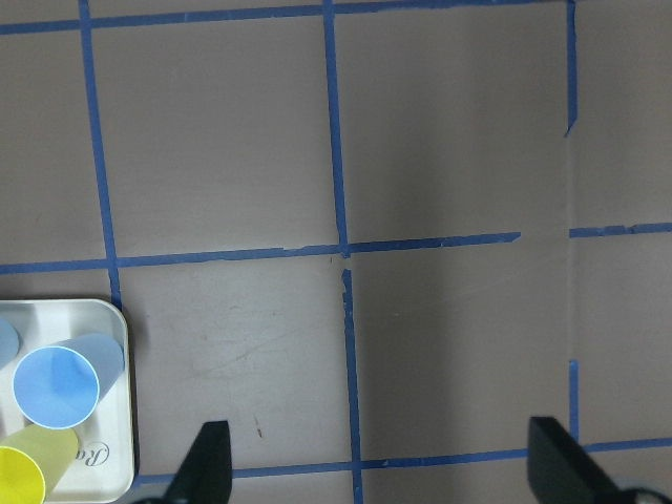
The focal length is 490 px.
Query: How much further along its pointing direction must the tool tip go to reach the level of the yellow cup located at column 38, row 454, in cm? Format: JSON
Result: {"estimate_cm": 26.5}
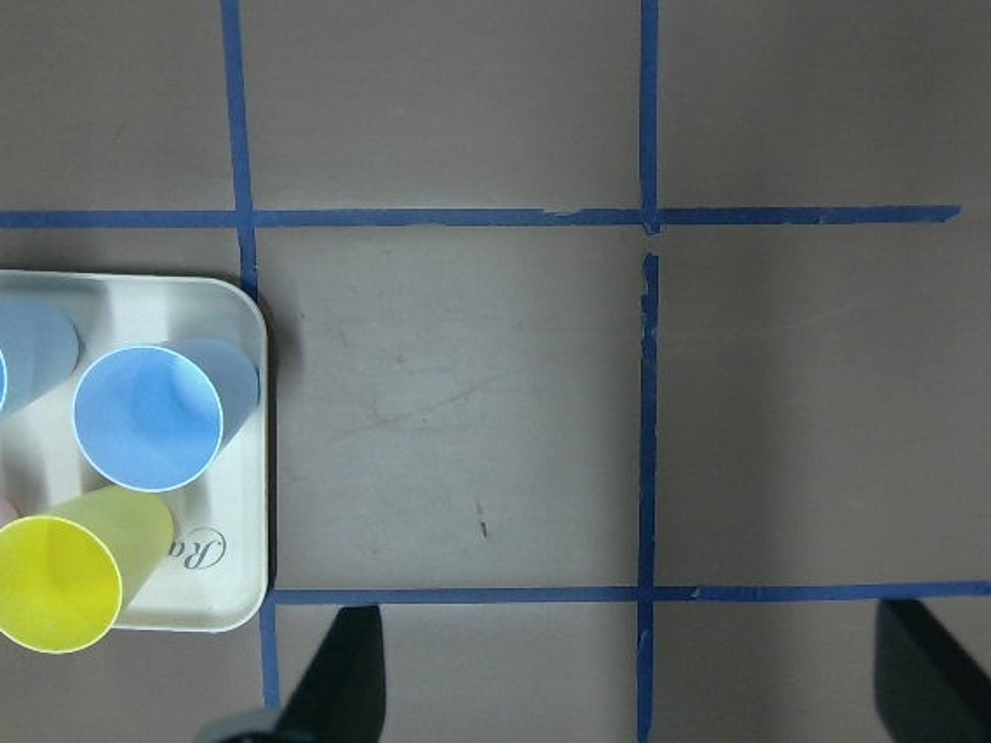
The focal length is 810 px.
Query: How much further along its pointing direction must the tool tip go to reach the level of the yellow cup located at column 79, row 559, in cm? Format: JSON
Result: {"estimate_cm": 29.7}
